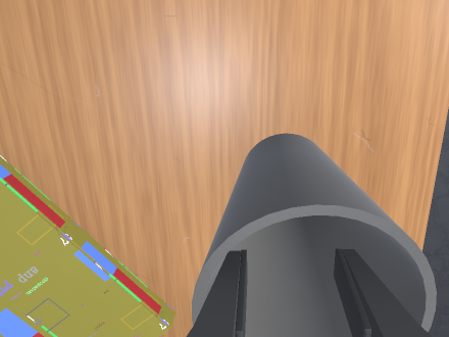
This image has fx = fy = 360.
Tool tip moves 10 centimeters along its heading. Still short of the book afterwards? Write 1 for yes and 0 for no. -> 0
Distance and direction, both horizontal and vertical, from the gripper's aim to the book? -> left 14.4 centimeters; down 6.5 centimeters
Report fingertip-to-cup range. -> 5.3 centimeters
How much left-right adjustment before the fingers are lined up with pixel [116, 306]? -> left 9.6 centimeters
Please give the horizontal and the vertical move that line up the jaws with pixel [86, 327]. -> left 11.6 centimeters; down 10.0 centimeters
How far forward until the jaws are level with pixel [116, 306]? -> 7.7 centimeters
wrist camera: gripper needs up or down to point at pixel [116, 306]? -> down
What is the projected distance from the fingertips to pixel [86, 327] along the approach direction? -> 7.6 centimeters
